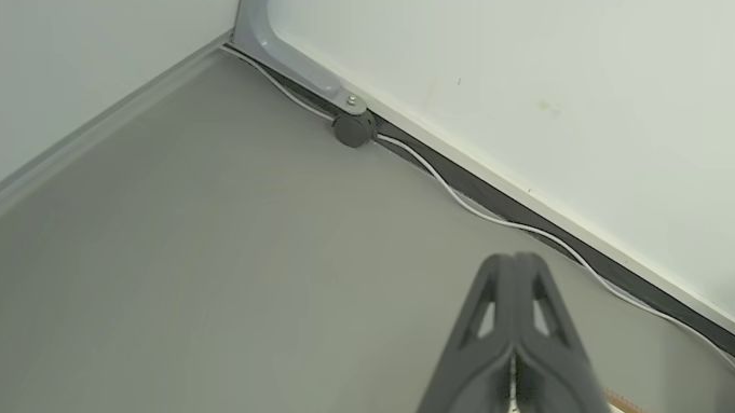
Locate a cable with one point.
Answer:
[472,208]

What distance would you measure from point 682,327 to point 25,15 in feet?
2.811

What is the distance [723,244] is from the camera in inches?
25.92

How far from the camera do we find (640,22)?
0.547 meters

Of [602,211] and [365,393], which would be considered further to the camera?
[602,211]

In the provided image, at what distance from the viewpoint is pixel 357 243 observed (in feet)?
2.119

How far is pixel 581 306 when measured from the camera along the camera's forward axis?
697 millimetres

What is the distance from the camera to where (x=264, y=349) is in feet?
1.725

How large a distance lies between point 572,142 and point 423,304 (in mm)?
290

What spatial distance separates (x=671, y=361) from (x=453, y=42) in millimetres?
550

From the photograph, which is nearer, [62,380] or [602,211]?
[62,380]

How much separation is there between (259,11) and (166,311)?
38.0cm

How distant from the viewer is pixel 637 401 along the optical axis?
2.038ft

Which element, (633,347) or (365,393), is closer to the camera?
(365,393)

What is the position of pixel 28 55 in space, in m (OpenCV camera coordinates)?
(-0.239, -0.108, 0.441)

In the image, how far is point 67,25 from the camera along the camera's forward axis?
0.461 m

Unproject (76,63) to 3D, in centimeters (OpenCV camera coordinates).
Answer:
(-23.2, -11.6, 49.4)

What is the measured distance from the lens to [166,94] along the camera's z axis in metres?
0.680
